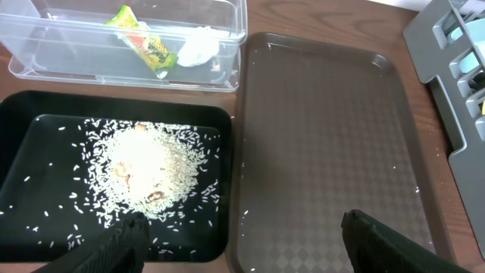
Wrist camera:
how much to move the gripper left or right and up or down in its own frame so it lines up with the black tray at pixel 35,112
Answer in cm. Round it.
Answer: 27 to the left, then 4 down
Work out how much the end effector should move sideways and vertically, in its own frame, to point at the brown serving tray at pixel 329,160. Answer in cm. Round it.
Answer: 13 to the right, then 12 down
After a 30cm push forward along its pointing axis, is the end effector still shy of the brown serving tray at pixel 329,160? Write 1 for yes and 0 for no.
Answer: 0
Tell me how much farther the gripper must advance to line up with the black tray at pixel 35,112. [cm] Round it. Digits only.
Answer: 23
